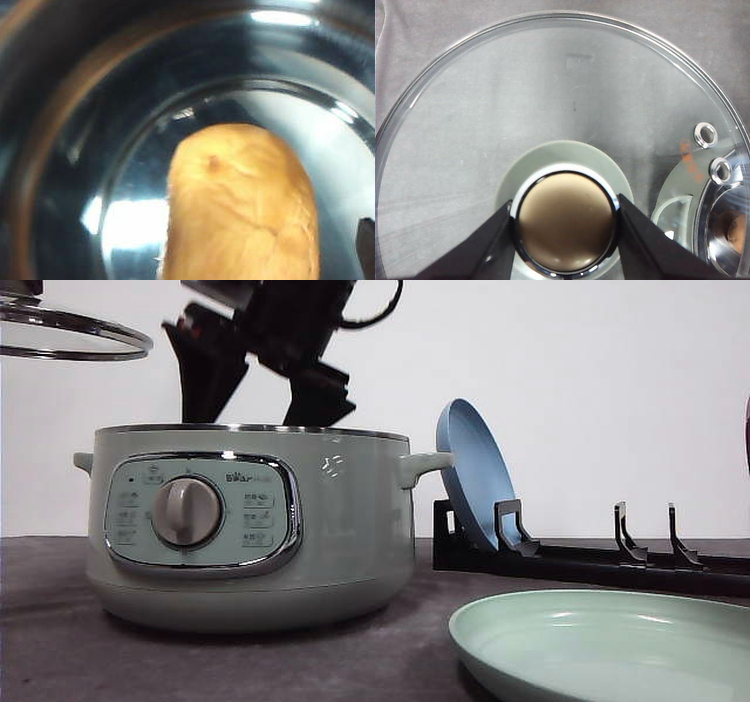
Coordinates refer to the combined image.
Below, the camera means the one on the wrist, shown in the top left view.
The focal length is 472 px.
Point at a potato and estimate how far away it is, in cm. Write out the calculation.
Position in the image: (239, 254)
Opposite edges: (163, 248), (318, 248)
Apparent span = 318 − 163 = 155 px
Real span ≈ 4.7 cm
Depth = focal length × real span ÷ apparent span = 472 × 4.7 ÷ 155 = 14.3 cm
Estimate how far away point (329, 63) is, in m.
0.190
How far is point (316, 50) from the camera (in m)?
0.187
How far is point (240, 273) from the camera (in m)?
0.137
